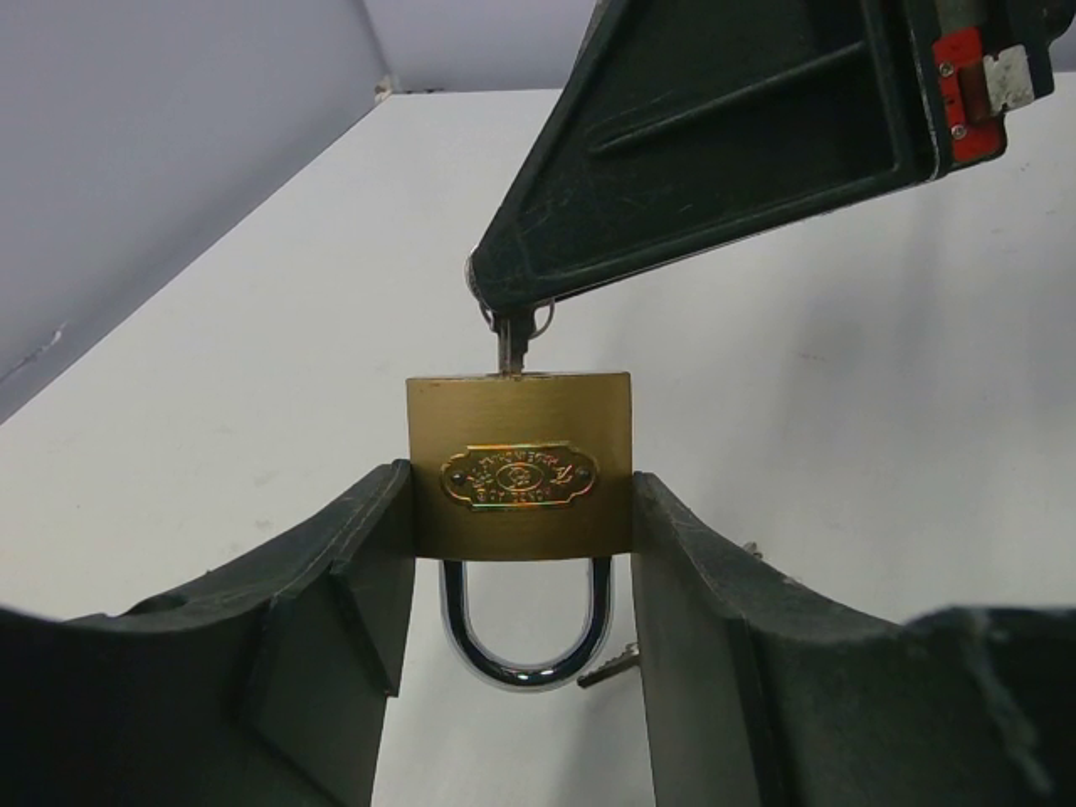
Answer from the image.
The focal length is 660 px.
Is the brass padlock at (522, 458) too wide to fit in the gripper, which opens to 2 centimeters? Yes
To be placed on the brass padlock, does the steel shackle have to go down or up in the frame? Up
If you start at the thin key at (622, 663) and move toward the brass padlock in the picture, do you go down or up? Up
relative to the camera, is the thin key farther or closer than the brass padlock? Farther
